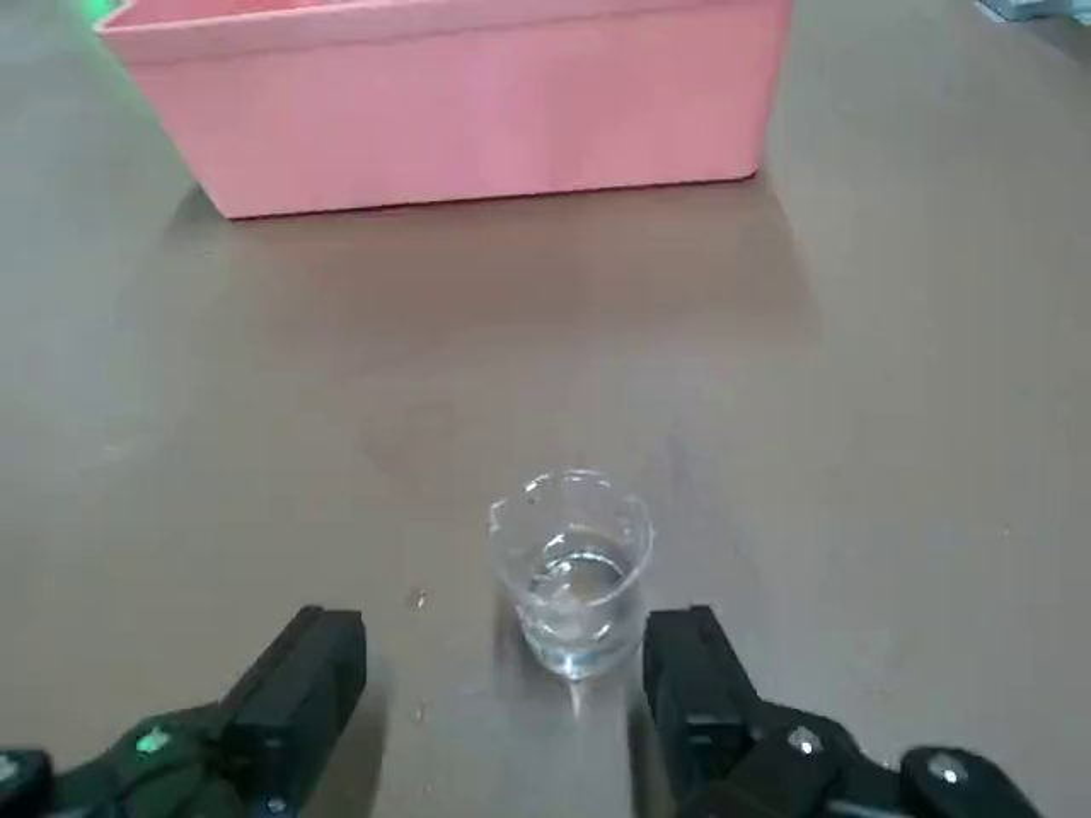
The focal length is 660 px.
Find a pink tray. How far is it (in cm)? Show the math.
Position in the image: (444, 86)
Edge pixels: (154, 109), (769, 109)
Span in pixels = 769 − 154 = 615 px
True span ≈ 29.8 cm
Distance = focal length × true span / span in pixels = 660 × 29.8 / 615 = 32.0 cm
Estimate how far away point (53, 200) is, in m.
0.417
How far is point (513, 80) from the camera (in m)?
0.303
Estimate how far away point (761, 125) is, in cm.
32.0
